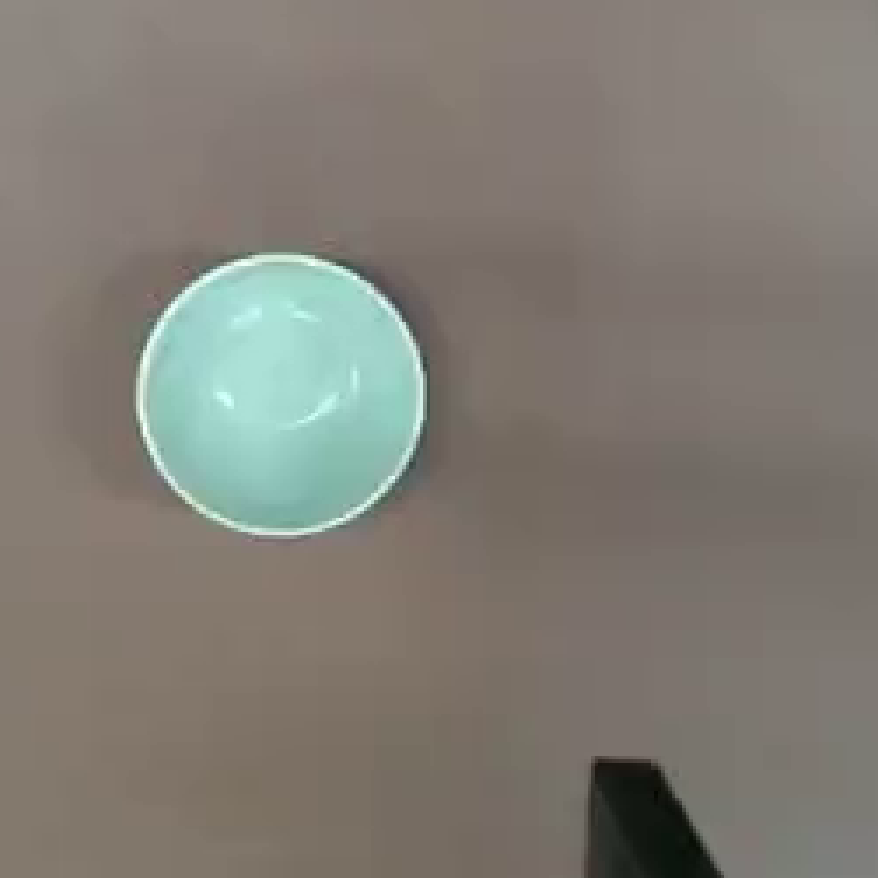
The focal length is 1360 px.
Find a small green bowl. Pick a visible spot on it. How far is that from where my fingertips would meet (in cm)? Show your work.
Where the fingertips would meet: pixel (196, 781), depth ≈ 15.6 cm
Small green bowl: pixel (285, 400), depth ≈ 60.6 cm
Forward = object depth - fingertip depth = 60.6 - 15.6 = 45.0 cm
Right of the fingertips ≈ 1.6 cm
Down from the fingertips ≈ -2.4 cm
Straight-line distance = √(forward² + right² + down²) = √(45.0² + 1.6² + (-2.4)²) = 45.1 cm
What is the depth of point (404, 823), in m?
0.650
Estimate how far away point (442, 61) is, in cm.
59.8
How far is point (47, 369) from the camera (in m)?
0.620
